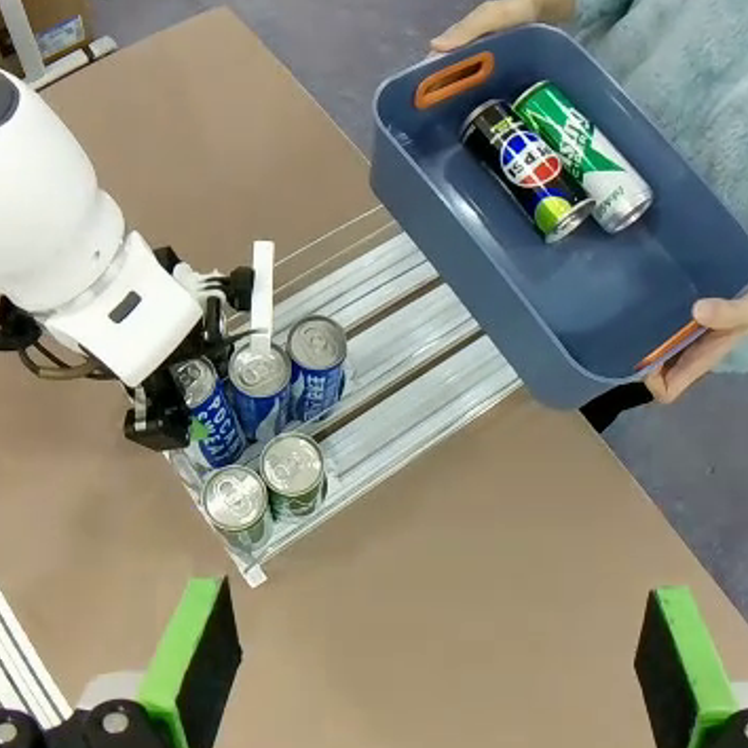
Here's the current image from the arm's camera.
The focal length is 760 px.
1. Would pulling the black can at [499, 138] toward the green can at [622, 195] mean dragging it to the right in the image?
Yes.
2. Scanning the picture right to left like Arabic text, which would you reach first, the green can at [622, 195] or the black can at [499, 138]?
The green can.
